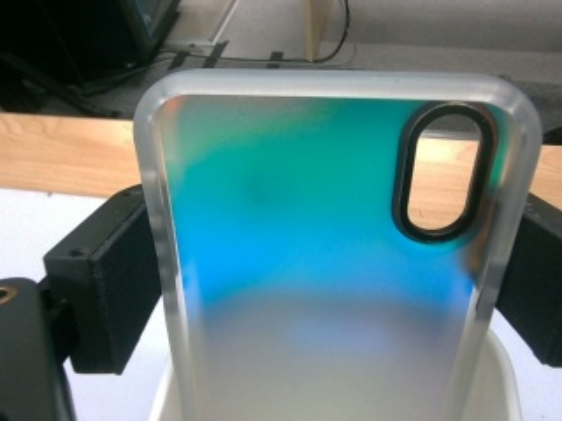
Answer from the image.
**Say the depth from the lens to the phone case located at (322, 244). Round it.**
approximately 9 cm

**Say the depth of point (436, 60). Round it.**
approximately 138 cm

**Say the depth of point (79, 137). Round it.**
approximately 36 cm

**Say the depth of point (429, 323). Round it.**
approximately 9 cm

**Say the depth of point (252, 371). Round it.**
approximately 10 cm

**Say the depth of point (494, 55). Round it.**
approximately 136 cm

